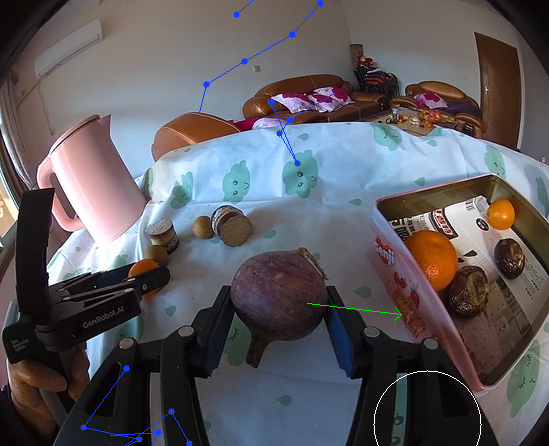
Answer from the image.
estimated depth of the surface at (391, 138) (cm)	20.8
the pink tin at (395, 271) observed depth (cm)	12.1
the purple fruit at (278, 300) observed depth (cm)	8.9
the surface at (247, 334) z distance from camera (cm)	13.8
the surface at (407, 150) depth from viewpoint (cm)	19.6
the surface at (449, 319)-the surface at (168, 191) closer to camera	surface at (449, 319)
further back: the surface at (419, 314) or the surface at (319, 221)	surface at (319, 221)
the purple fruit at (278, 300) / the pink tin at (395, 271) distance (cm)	8.3
